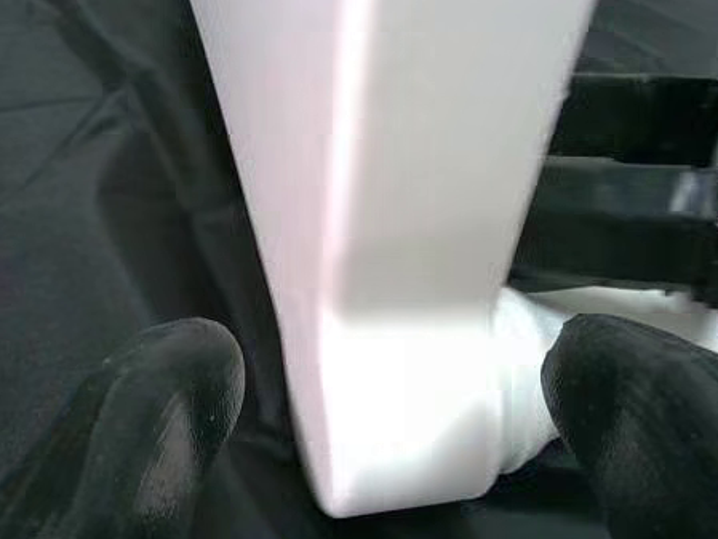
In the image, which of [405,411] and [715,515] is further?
[405,411]

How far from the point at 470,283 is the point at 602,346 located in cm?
3.0

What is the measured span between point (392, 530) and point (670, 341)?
7.5 centimetres

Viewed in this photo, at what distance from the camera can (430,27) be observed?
0.279ft

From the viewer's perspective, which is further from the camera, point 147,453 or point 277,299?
point 277,299

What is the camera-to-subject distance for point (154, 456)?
67 mm

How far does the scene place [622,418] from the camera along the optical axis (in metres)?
0.079

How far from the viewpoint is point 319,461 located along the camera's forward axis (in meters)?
0.124

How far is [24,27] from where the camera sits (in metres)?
0.335

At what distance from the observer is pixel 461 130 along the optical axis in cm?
9.5

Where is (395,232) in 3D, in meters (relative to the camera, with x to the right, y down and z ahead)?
(0.006, -0.006, 0.104)

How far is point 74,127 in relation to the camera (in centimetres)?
26.0

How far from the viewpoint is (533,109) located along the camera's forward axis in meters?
0.095

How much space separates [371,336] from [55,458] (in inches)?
2.55

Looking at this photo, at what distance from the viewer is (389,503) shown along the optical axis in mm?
121

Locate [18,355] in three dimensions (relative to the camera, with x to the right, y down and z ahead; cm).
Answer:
(-8.1, 2.0, 15.1)

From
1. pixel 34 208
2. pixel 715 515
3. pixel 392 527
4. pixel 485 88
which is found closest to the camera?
pixel 715 515

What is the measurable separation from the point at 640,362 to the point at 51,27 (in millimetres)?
348

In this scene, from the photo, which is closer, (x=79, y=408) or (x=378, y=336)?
(x=79, y=408)

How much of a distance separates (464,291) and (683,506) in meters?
0.055

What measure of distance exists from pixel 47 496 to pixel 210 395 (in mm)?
30

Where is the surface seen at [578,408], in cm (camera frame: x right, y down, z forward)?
(3.1, 2.0, 9.2)

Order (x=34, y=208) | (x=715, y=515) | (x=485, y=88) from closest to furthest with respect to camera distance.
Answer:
(x=715, y=515), (x=485, y=88), (x=34, y=208)
